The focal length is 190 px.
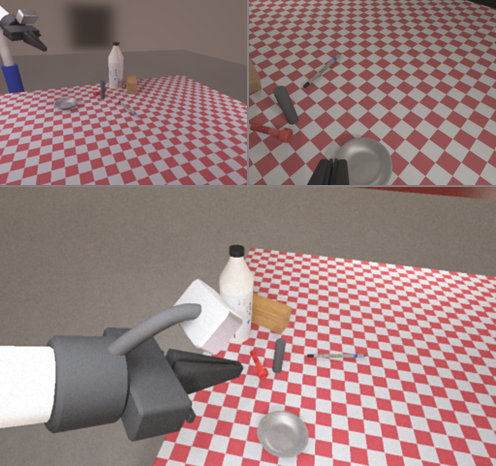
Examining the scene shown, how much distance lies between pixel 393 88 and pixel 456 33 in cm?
29.2

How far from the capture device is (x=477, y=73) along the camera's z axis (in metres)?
0.449

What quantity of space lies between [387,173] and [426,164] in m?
0.068

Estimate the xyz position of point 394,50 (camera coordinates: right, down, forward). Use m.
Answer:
(0.055, -0.107, 0.497)

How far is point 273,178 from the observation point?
0.275 m

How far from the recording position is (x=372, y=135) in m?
0.330

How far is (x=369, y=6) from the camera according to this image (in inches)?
26.12

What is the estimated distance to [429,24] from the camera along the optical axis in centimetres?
59.2

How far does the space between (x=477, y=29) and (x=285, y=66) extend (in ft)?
1.752

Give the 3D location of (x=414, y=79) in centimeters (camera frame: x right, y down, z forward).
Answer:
(9.1, -2.9, 42.8)

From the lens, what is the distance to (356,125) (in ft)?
1.120

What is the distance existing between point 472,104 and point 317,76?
0.319 meters

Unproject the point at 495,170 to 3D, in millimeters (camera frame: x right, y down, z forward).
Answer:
(184, 116, 303)

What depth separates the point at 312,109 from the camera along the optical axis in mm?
361

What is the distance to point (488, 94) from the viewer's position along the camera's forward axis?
0.408m

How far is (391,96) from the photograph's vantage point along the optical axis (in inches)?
15.46
